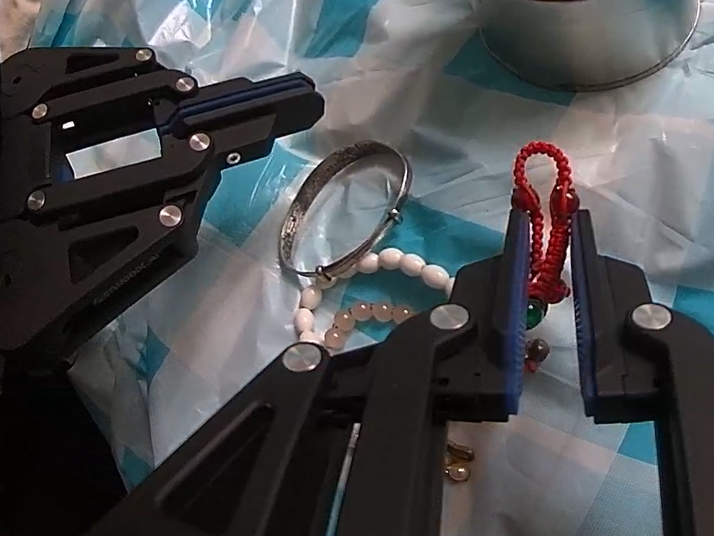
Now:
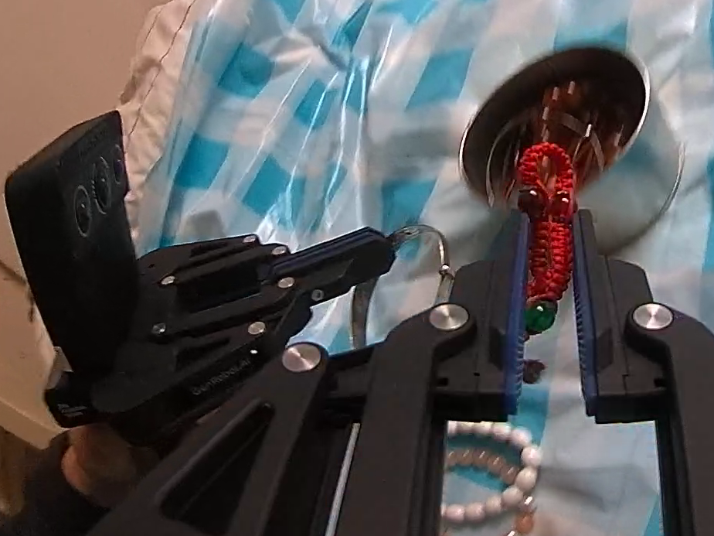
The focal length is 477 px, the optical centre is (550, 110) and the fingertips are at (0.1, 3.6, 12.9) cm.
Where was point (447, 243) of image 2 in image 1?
[400, 41]
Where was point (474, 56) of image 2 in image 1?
out of view
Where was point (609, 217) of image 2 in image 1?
[619, 44]
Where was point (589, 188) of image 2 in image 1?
[604, 5]
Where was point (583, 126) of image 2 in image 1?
out of view
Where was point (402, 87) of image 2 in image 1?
out of view
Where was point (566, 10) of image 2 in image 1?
out of view
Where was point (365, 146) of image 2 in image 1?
out of view
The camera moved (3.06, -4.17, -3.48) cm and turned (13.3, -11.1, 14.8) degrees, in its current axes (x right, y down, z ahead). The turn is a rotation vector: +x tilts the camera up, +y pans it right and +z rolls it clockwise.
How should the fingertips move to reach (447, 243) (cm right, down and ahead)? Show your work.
In image 1: (400, 41)
Lens distortion: too large to triangulate
Depth by eye ≈ 25.4 cm
Right of the camera ≈ -5.8 cm
Down from the camera ≈ 7.4 cm
From the fingertips = (right, down, depth) − fingertips = (-5.8, 7.4, 25.4) − (0.1, 3.6, 12.9) = (-5.9, 3.8, 12.5) cm
Would the fingertips close on that exact spot? no
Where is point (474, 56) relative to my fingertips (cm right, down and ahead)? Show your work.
In image 1: out of view, so can't triangulate
Depth by eye ≈ 33.6 cm
Right of the camera = (x − centre x) × depth / focal length = (474 − 550) × 33.6 / 477 = -5.4 cm
Down from the camera = (y − centre y) × depth / focal length = (56 − 110) × 33.6 / 477 = -3.8 cm
From the fingertips = (right, down, depth) − fingertips = (-5.4, -3.8, 33.6) − (0.1, 3.6, 12.9) = (-5.5, -7.4, 20.7) cm
Would the fingertips close on that exact spot? no
